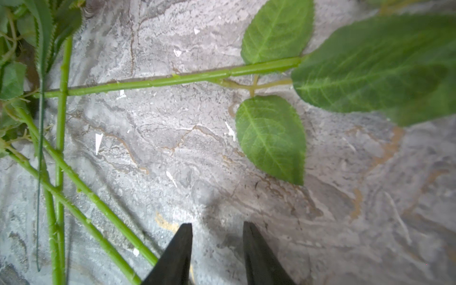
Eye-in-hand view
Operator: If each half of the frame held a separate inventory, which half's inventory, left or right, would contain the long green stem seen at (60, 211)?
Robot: left
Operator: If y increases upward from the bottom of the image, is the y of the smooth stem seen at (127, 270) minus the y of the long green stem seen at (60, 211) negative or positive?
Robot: negative
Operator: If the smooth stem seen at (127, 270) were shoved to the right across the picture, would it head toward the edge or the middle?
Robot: the middle
